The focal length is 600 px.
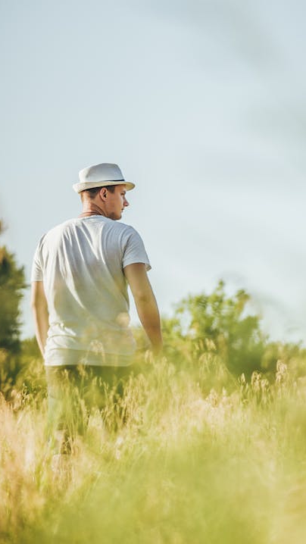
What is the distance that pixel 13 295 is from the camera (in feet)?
39.6

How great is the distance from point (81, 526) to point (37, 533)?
165mm

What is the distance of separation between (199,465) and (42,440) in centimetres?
73

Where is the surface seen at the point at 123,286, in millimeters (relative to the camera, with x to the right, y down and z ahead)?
(-150, 71, 3006)

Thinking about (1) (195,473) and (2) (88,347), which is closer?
(1) (195,473)

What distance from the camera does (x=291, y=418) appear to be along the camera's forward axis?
9.41 ft

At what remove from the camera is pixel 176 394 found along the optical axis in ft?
11.3

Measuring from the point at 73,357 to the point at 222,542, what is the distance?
1.16 meters

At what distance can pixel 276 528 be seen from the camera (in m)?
2.18

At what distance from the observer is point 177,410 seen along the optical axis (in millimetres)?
3242

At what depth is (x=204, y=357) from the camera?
351cm

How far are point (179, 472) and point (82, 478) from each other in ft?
1.31

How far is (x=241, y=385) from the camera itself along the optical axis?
124 inches

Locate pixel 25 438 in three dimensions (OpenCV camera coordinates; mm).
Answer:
(-585, 762, 2734)

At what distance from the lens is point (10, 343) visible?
12086 mm

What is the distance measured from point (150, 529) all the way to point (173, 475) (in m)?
0.30

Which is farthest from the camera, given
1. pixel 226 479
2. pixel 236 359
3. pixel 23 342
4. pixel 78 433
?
pixel 23 342

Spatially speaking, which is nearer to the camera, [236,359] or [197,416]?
[197,416]

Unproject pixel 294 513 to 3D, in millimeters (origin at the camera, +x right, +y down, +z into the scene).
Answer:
(527, 901, 2238)

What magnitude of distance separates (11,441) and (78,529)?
583 mm

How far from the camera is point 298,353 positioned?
364 centimetres

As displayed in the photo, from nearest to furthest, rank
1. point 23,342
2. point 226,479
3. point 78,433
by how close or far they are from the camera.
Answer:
point 226,479
point 78,433
point 23,342
